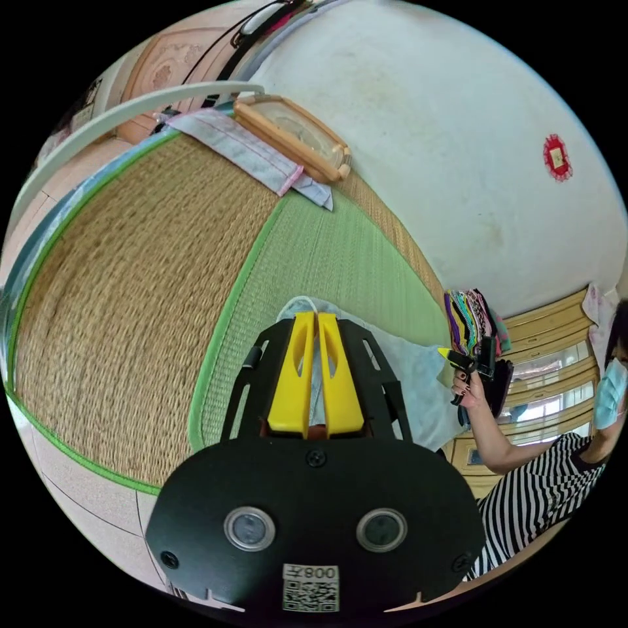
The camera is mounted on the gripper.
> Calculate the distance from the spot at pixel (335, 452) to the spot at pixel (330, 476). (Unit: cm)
About 0.8 cm apart.
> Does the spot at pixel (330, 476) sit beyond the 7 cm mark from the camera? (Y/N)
N.
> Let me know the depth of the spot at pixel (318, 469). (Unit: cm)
Somewhere near 4.4 cm.
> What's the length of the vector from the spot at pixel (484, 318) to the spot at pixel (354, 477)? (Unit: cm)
It's about 141.1 cm.
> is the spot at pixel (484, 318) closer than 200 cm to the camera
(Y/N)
Y.
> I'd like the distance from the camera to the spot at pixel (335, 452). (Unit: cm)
Approximately 4.9 cm.
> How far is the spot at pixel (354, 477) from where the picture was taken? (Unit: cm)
It's about 4.2 cm away.
